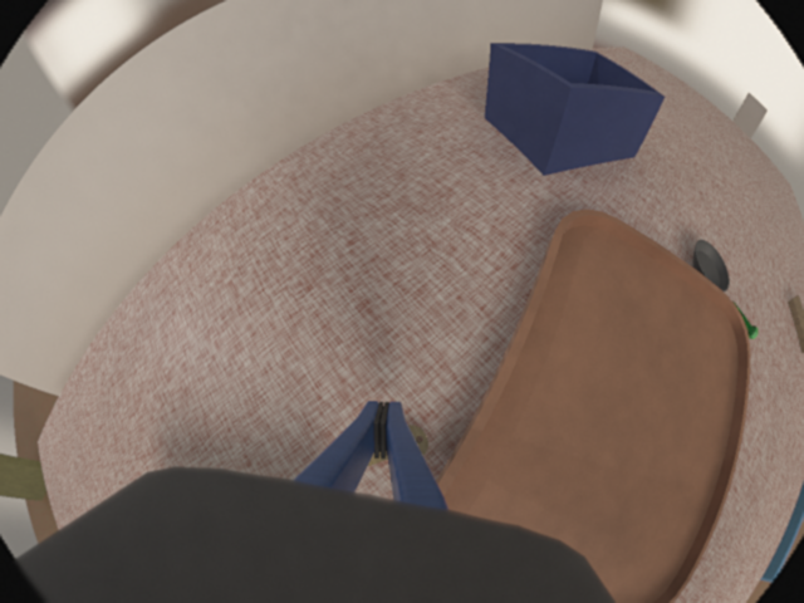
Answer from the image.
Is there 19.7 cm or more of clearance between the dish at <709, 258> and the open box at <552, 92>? no
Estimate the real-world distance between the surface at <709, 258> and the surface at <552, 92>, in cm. 22.3 cm
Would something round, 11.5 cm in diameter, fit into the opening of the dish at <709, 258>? no
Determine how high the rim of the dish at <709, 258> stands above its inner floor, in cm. 1.0 cm
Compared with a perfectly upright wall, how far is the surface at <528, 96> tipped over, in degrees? 0°
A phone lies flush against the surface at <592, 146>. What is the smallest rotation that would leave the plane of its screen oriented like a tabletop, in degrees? 90°
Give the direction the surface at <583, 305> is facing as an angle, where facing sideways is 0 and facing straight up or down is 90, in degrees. 90°
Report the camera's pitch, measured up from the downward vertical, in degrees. 25°
